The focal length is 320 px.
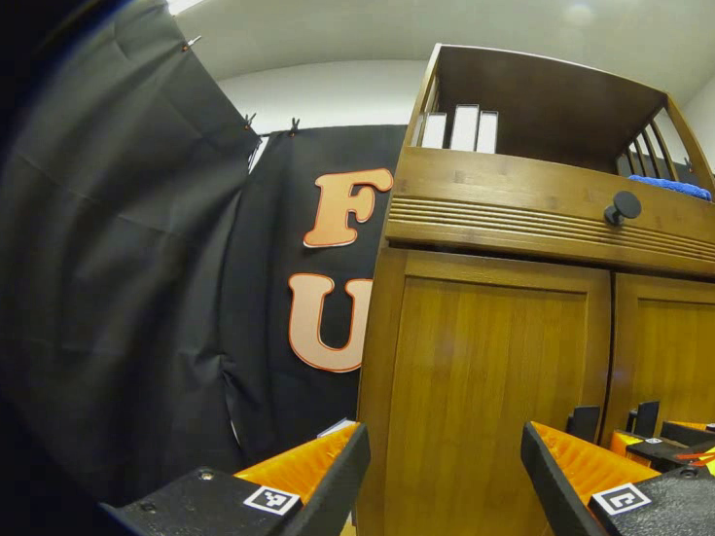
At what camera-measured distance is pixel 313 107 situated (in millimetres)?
1413

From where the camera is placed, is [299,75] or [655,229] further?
[299,75]

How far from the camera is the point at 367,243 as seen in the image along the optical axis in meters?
0.91

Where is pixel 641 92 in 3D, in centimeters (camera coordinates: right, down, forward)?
(63.8, -52.0, 39.9)

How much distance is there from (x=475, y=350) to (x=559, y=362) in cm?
9.6

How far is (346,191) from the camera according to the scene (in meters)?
0.99

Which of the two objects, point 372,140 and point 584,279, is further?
point 372,140

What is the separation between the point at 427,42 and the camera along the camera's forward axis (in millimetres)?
1371

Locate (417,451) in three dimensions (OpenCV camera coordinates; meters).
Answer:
(0.050, 0.224, 0.277)

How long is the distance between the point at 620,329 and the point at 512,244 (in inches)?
6.58

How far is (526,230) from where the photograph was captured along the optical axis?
30.7 cm

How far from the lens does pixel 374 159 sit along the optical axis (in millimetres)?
1019

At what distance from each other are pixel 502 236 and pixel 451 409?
220mm

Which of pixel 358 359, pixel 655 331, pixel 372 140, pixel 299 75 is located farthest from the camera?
pixel 299 75

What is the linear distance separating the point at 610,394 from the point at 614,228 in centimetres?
22.9

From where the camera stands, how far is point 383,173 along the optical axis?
3.189ft

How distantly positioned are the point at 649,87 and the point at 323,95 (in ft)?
4.88

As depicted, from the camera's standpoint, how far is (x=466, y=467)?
25.8 cm

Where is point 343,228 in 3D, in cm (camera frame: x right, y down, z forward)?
(-4.5, -13.8, 95.3)

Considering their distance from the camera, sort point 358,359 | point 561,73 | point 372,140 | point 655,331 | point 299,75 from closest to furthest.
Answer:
1. point 655,331
2. point 561,73
3. point 358,359
4. point 372,140
5. point 299,75

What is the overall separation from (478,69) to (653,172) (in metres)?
0.54

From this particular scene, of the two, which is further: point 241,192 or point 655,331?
point 241,192

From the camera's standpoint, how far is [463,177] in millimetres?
355
